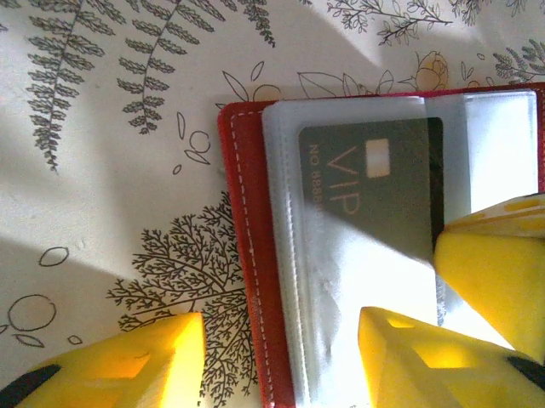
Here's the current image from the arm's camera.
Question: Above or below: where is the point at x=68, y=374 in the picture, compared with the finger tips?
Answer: below

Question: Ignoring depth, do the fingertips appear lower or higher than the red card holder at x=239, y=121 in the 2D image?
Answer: lower

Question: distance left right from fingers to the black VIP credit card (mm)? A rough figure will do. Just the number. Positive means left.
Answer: -27

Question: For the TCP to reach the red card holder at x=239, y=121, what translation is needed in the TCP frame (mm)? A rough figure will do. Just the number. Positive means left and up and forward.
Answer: (+11, +53, +20)

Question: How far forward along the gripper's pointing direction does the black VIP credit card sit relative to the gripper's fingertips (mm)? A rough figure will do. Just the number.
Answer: 23

